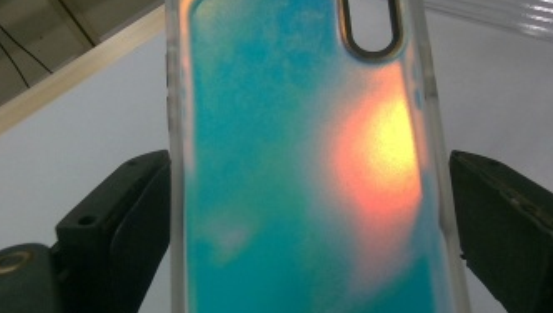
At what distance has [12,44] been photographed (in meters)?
1.148

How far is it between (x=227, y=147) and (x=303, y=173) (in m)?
0.020

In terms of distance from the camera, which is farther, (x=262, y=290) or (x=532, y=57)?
(x=532, y=57)

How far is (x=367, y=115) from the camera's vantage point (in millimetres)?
88

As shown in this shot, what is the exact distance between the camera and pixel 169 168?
0.288ft

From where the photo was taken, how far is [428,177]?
0.278ft

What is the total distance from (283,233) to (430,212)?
34mm

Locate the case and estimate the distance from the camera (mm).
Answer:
(295, 167), 87 mm

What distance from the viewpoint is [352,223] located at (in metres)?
0.084

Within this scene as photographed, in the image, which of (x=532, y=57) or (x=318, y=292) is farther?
(x=532, y=57)

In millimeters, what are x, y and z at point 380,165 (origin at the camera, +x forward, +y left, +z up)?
(86, -25, -2)

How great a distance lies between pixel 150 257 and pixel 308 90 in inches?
2.12

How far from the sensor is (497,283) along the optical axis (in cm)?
7.7

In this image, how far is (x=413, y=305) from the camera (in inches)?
3.23

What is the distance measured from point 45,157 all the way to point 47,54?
120.6 centimetres

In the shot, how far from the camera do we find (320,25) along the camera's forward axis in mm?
92

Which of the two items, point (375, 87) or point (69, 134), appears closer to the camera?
point (375, 87)

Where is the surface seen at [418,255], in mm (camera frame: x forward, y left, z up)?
(83, -33, -23)
